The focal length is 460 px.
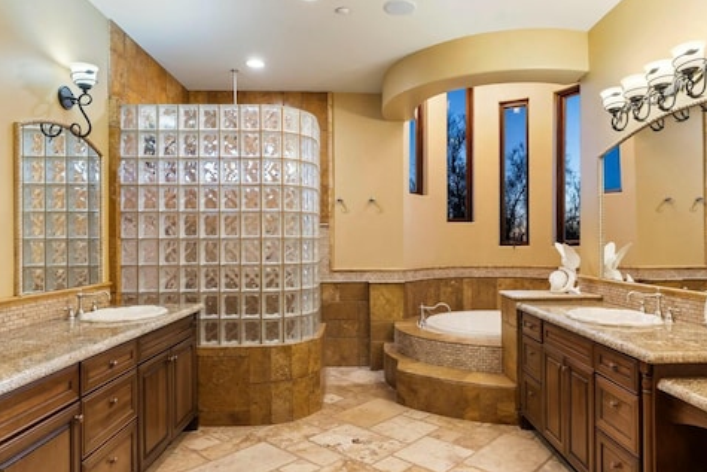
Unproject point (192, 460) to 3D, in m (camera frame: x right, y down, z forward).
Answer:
(-0.93, 1.31, 2.73)

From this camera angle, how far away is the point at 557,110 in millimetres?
4696

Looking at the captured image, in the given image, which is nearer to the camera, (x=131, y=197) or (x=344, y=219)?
(x=131, y=197)

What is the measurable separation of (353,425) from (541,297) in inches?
61.5

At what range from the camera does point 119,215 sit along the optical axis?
10.7ft

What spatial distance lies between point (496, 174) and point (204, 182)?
316cm

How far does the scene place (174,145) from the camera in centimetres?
328

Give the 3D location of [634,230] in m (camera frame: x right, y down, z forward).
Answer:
(1.72, -0.04, 2.74)

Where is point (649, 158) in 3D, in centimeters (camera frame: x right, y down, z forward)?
(174, -45, 263)

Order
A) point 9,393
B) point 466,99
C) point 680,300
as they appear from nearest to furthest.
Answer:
point 9,393
point 680,300
point 466,99

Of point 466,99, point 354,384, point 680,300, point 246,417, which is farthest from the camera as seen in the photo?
point 466,99

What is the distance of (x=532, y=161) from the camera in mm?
4868

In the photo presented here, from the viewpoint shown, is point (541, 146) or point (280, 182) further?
point (541, 146)

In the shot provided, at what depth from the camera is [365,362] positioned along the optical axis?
4.68 m

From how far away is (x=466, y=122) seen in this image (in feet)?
16.7

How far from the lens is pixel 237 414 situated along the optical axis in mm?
3235

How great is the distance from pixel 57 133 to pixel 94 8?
939mm

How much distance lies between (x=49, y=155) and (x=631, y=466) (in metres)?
3.25

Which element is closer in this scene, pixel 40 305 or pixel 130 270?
pixel 40 305

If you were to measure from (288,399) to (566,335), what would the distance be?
1.92 meters

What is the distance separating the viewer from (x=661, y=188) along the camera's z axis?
8.29ft

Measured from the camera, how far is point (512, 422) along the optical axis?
3.11 metres

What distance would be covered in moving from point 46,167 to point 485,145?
13.1 feet
